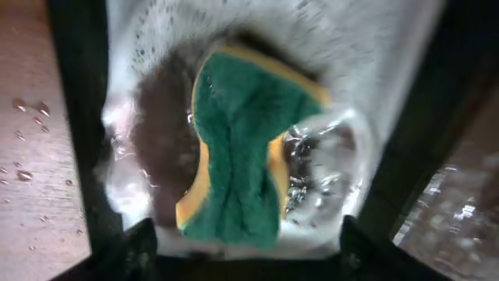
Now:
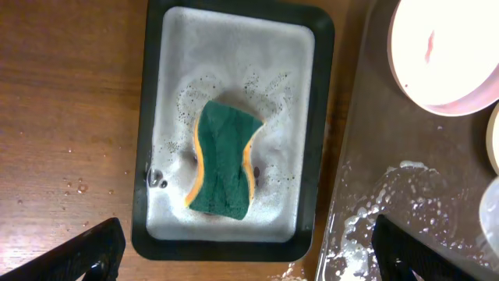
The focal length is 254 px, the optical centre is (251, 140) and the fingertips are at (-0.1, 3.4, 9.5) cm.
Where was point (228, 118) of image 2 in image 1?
[254, 93]
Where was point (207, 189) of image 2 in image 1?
[213, 209]
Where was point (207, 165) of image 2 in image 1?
[214, 174]
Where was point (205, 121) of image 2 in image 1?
[208, 92]
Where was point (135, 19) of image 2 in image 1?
out of view
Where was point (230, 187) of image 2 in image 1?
[249, 207]
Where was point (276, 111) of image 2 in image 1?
[357, 65]
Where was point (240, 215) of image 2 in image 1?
[265, 243]
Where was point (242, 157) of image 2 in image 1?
[270, 153]
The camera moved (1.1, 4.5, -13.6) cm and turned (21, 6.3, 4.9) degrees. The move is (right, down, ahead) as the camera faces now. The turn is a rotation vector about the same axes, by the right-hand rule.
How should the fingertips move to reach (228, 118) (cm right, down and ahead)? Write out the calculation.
Same point in image 1: (254, 93)
Lens distortion: small
Corrected for the turn = (254, 93) rotated by (-21, -6.3, -4.9) degrees = (226, 188)
Parallax in y = 188 - 118 = 70 px
Pixels from centre = 188 - 140 = 48 px
Depth = (focal length * move down - pixels from centre * move ahead) / parallax = (254 * 4.5 - 48 * (-13.6)) / 70 = (1143 - (-652.8)) / 70 = 1795.8 / 70 = 25.7 cm
Right of the camera = (x - centre x) * depth / focal length = (228 - 251) * 25.7 / 254 = -2.3 cm
Down from the camera = (y - centre y) * depth / focal length = (118 - 140) * 25.7 / 254 = -2.2 cm
From the fingertips = (right, down, depth) - fingertips = (-2.3, -2.2, 25.7) - (-0.1, 3.4, 9.5) = (-2.2, -5.6, 16.2) cm
Would the fingertips close on that exact spot? no
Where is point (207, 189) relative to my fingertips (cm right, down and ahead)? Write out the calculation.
Same point in image 1: (213, 209)
Lens distortion: small
Corrected for the turn = (213, 209) rotated by (-21, -6.3, -4.9) degrees = (185, 335)
Parallax in y = 335 - 189 = 146 px
Pixels from centre = 335 - 140 = 195 px
Depth = (focal length * move down - pixels from centre * move ahead) / parallax = (254 * 4.5 - 195 * (-13.6)) / 146 = (1143 - (-2652)) / 146 = 3795 / 146 = 26.0 cm
Right of the camera = (x - centre x) * depth / focal length = (207 - 251) * 26.0 / 254 = -4.5 cm
Down from the camera = (y - centre y) * depth / focal length = (189 - 140) * 26.0 / 254 = 5.0 cm
From the fingertips = (right, down, depth) - fingertips = (-4.5, 5.0, 26.0) - (-0.1, 3.4, 9.5) = (-4.4, 1.6, 16.5) cm
Would the fingertips close on that exact spot? no
